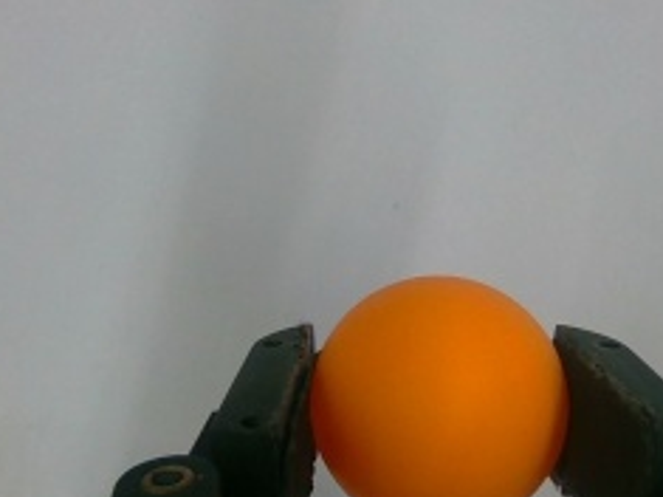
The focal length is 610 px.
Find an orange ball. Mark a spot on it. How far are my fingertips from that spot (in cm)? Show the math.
Where the fingertips would meet: at (433, 376), depth ≈ 11.4 cm
Orange ball: at (435, 385), depth ≈ 7.7 cm
Ahead = object depth − fingertip depth = 7.7 − 11.4 = -3.7 cm
Right of the fingertips ≈ -0.3 cm
Down from the fingertips ≈ -0.1 cm
Total distance = √(ahead² + right² + down²) = √((-3.7)² + (-0.3)² + (-0.1)²) = 3.7 cm
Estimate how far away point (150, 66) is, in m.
0.290
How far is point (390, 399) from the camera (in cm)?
7.8
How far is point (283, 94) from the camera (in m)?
0.278
